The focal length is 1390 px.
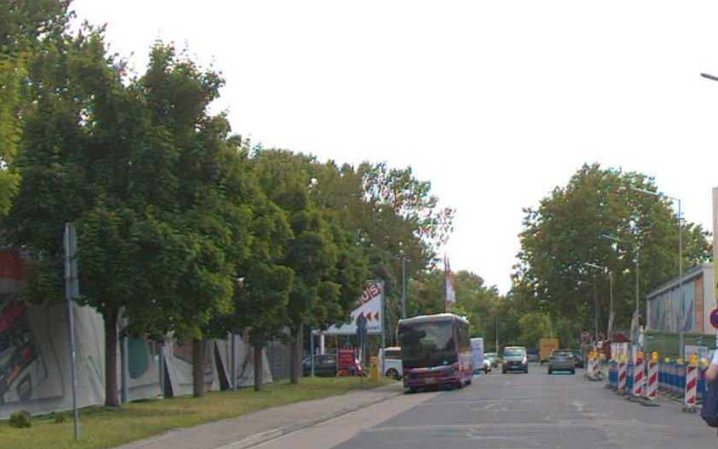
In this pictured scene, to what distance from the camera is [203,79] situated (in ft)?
121

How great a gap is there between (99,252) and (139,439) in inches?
266

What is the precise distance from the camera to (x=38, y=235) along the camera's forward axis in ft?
114

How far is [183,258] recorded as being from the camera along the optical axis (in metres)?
34.4

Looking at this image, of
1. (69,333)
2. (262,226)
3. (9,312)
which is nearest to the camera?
(9,312)

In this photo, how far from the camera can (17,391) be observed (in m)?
35.1

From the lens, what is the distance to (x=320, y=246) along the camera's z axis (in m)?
53.3

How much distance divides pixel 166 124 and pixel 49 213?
3.70 meters

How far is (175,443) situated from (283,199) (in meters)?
27.3

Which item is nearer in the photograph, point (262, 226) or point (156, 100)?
point (156, 100)

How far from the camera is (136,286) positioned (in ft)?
112

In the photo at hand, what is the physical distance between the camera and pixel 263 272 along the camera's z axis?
150 feet

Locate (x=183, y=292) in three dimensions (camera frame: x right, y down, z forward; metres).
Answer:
(-4.31, 1.62, 35.05)

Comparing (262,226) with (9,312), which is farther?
(262,226)

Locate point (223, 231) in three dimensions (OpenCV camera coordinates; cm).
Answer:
(-337, 19, 3568)

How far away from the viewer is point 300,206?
55.1m

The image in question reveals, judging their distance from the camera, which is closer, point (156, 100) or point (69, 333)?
point (156, 100)

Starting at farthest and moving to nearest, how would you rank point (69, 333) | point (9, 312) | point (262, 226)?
point (262, 226) → point (69, 333) → point (9, 312)

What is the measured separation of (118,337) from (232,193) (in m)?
4.63

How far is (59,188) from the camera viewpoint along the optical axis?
113 ft

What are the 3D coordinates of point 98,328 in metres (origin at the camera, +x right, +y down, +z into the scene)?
(-7.50, 2.91, 41.41)

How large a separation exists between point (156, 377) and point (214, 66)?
12684mm

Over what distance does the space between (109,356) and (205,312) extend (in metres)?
2.80
